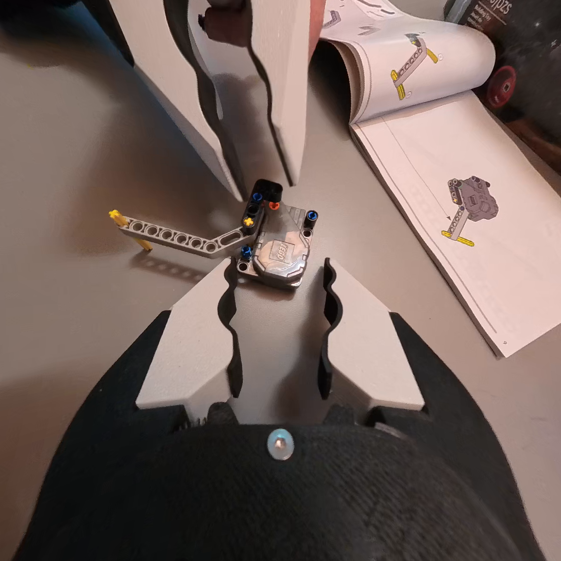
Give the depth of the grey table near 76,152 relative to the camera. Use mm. 169 millimetres
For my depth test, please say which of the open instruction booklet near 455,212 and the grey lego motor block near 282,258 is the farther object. The open instruction booklet
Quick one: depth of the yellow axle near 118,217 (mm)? 118 millimetres
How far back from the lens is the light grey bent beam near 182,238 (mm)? 128 millimetres
